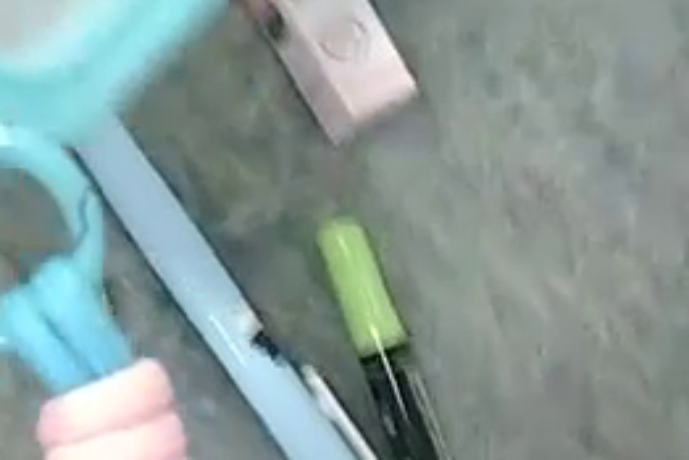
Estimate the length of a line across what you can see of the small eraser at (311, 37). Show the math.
Actual size ≈ 2.1 cm
Opposite edges: (279, 56), (370, 3)
Size in pixels = √((370 − 279)² + (56 − 3)²) = 105 px
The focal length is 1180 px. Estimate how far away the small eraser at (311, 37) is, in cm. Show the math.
Depth = focal length × actual size / size in pixels = 1180 × 2.1 / 105 = 23.6 cm
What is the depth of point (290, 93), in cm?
24.5
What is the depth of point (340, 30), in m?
0.238
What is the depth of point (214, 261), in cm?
22.8
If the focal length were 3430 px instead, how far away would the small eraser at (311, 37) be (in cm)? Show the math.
Depth = focal length × actual size / size in pixels = 3430 × 2.1 / 105 = 68.6 cm
